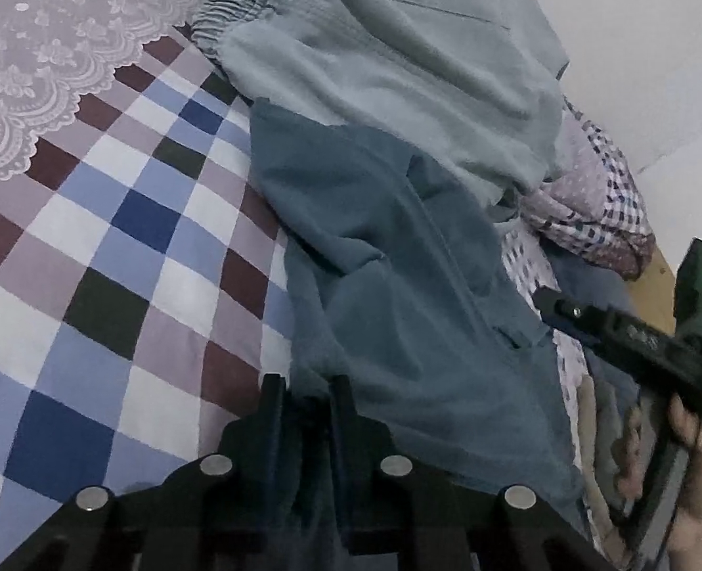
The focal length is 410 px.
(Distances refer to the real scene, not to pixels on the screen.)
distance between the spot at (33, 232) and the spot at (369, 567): 0.160 m
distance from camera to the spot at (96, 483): 0.074 m
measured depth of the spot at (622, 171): 0.948 m
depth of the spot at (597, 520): 0.451 m
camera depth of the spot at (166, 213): 0.148 m
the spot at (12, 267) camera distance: 0.086 m
